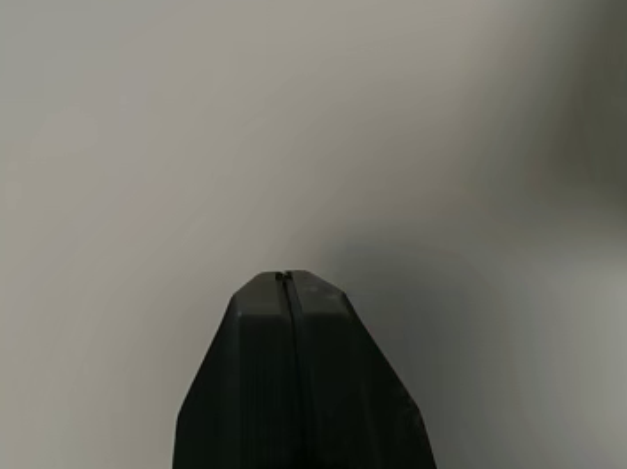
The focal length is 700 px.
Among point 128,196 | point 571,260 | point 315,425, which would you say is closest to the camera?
point 315,425

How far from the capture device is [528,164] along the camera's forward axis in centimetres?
16.6

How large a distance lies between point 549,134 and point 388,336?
0.192 feet

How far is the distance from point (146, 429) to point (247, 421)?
0.112 meters

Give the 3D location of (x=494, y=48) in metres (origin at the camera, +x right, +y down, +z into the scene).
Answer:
(0.042, -0.044, 0.175)

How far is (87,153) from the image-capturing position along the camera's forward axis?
0.674ft

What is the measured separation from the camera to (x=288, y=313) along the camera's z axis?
9.9 centimetres

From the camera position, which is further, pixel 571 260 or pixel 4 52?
pixel 4 52

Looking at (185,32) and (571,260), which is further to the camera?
(185,32)

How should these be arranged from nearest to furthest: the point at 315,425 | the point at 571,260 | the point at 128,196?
the point at 315,425 → the point at 571,260 → the point at 128,196

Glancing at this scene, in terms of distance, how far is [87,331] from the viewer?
194 millimetres

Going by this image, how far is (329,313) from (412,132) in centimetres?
8.8

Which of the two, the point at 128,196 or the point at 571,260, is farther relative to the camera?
the point at 128,196

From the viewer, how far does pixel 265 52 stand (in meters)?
0.193

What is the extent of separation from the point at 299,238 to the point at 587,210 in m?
0.066

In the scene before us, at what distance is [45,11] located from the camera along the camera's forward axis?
22.3 cm

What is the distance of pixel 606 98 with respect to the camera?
0.537ft

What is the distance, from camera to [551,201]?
6.44 inches

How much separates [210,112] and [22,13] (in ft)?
0.277

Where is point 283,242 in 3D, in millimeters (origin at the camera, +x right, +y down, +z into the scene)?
(-8, 2, 181)

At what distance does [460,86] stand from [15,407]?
0.152m

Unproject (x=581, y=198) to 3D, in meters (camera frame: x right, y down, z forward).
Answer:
(0.058, -0.008, 0.161)

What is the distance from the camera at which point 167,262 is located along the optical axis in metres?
0.190
